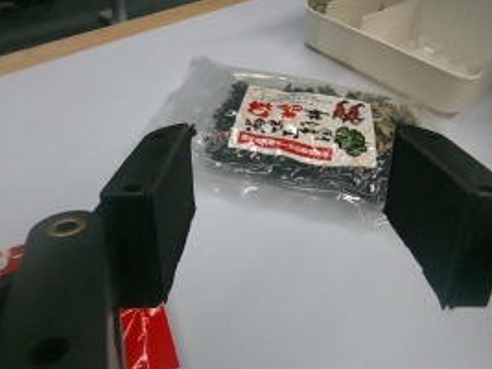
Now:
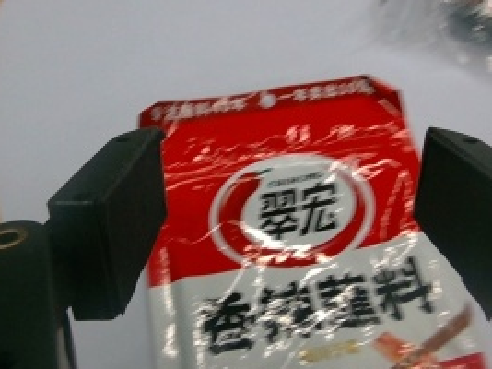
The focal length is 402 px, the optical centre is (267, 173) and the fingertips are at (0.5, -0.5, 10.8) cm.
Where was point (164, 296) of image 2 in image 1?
out of view
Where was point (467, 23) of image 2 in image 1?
[218, 156]
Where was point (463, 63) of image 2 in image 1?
[219, 192]
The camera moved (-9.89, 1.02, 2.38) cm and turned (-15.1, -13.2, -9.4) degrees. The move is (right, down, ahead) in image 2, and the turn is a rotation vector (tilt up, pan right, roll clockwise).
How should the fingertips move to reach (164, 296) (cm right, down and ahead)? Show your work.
In image 1: out of view, so can't triangulate
Depth by eye ≈ 19.4 cm
Right of the camera = (x - centre x) · depth / focal length = (164 - 267) · 19.4 / 402 = -5.0 cm
Down from the camera = (y - centre y) · depth / focal length = (296 - 173) · 19.4 / 402 = 5.9 cm
Offset = (right, down, depth) - fingertips = (-5.0, 5.9, 19.4) - (0.5, -0.5, 10.8) = (-5.5, 6.4, 8.6) cm
Would the fingertips close on that exact spot? no
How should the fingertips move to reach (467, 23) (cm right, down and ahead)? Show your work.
In image 1: (218, 156)
Lens distortion: small
Without the rotation = (218, 156) rotated by (15.1, 13.2, 9.4) degrees = (324, 46)
Shift in x = 324 - 467 = -143 px
Pixels from centre = 324 - 267 = 57 px
Depth = (focal length · move right - pixels from centre · move ahead) / shift = (402 · (-9.89) - 57 · 2.38) / (-143) = (-3975.78 - 135.66) / (-143) = -4111.44 / (-143) = 28.8 cm
Right of the camera ≈ 14.5 cm
Down from the camera ≈ -10.9 cm
Offset = (right, down, depth) - fingertips = (14.5, -10.9, 28.8) - (0.5, -0.5, 10.8) = (14.0, -10.4, 18.0) cm
Would the fingertips close on that exact spot? no
